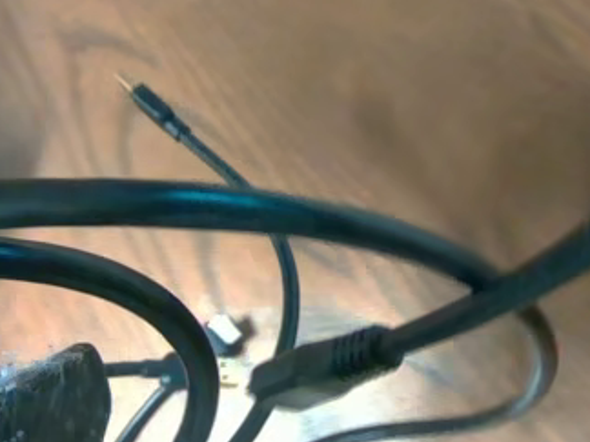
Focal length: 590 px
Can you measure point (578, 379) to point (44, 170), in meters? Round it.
roughly 0.37 meters

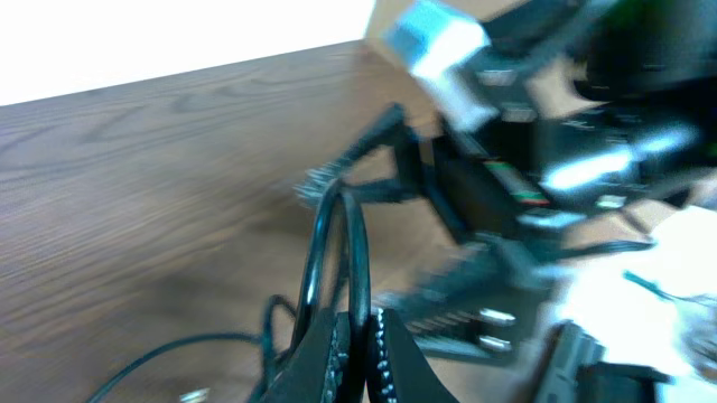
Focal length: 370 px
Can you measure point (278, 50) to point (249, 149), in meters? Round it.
roughly 0.33 meters

